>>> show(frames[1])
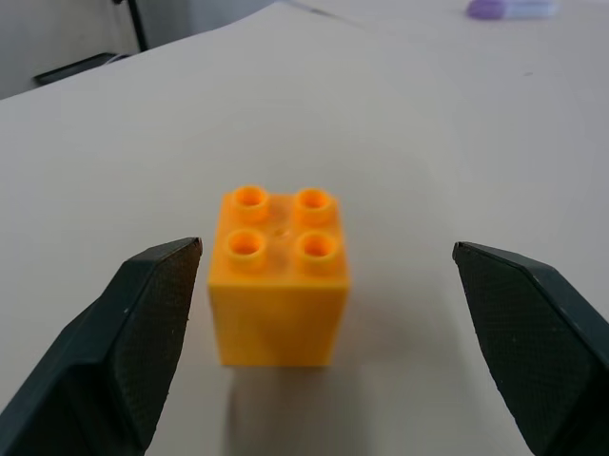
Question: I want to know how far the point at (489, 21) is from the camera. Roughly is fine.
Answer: Roughly 15 inches

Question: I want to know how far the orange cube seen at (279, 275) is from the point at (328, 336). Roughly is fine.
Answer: Roughly 1 inch

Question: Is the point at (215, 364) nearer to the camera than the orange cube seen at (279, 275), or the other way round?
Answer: The orange cube seen at (279, 275)

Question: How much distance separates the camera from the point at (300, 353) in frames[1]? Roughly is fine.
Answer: Roughly 4 inches

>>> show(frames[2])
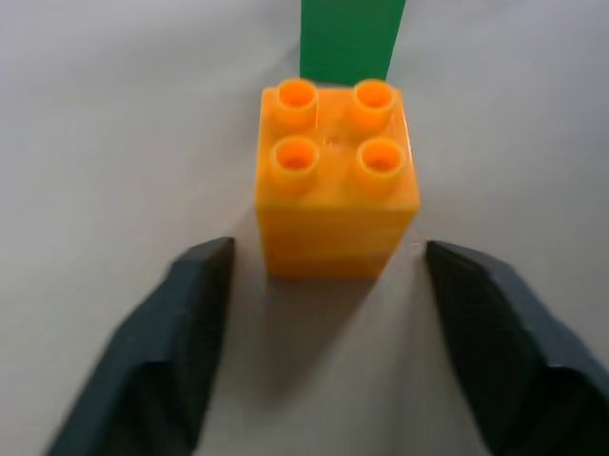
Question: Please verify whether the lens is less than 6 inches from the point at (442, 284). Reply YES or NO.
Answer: YES

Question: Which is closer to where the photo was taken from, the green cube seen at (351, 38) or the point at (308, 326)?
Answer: The point at (308, 326)

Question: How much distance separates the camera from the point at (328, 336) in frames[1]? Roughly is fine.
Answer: Roughly 4 inches

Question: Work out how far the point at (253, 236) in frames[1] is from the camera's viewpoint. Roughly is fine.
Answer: Roughly 4 inches

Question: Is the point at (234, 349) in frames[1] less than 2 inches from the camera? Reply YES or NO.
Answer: NO

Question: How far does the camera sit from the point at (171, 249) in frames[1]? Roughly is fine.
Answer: Roughly 3 inches

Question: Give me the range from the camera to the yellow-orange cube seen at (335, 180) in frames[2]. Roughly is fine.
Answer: Roughly 3 inches

